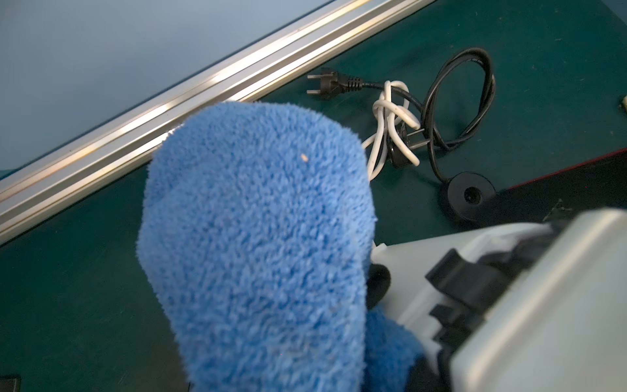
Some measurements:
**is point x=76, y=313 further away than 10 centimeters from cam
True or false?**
True.

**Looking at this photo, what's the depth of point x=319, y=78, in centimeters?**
Close to 28 centimeters.

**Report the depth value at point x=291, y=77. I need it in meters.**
0.30 meters, roughly.

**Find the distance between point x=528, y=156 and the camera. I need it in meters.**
Depth: 0.28 meters.

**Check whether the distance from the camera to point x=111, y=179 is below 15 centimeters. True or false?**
False.

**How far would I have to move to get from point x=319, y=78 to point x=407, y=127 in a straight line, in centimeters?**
It comes to 12 centimeters.

